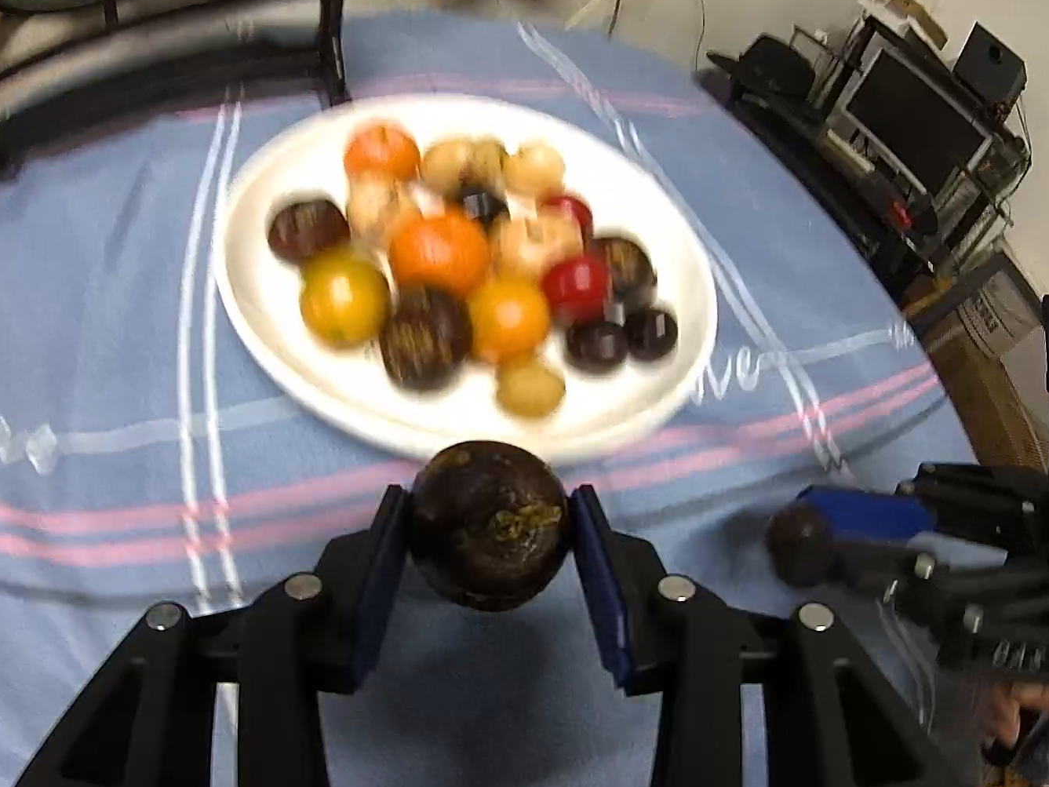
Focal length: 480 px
For my lab report, what is the width of the big dark chestnut-like fruit at (489, 525)?
=> Approx. 0.04 metres
Distance between the big dark chestnut-like fruit at (489, 525) and the white plate at (293, 160) please
=> Approx. 0.23 metres
